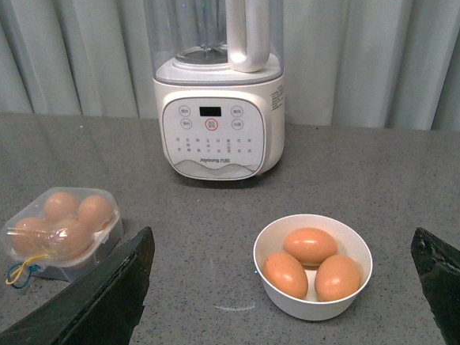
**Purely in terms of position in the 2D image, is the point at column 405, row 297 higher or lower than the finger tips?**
lower

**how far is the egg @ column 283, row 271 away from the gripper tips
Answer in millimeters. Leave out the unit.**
226

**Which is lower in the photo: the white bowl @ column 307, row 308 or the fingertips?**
the white bowl @ column 307, row 308

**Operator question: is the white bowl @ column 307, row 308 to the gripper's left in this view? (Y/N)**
N

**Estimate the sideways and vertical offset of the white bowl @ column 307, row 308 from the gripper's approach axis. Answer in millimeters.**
right 43, down 186

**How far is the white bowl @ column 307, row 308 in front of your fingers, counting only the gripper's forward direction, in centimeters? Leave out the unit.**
11

